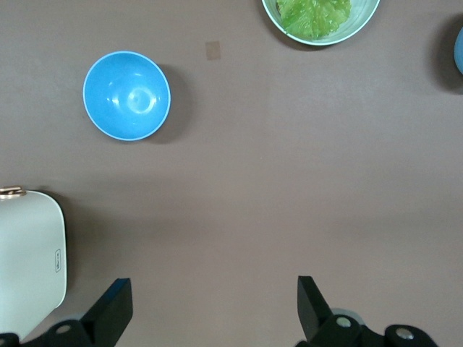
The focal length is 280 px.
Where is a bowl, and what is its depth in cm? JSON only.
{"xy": [126, 93], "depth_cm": 47.1}
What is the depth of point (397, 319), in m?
0.561
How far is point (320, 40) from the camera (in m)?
0.449
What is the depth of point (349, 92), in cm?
48.5
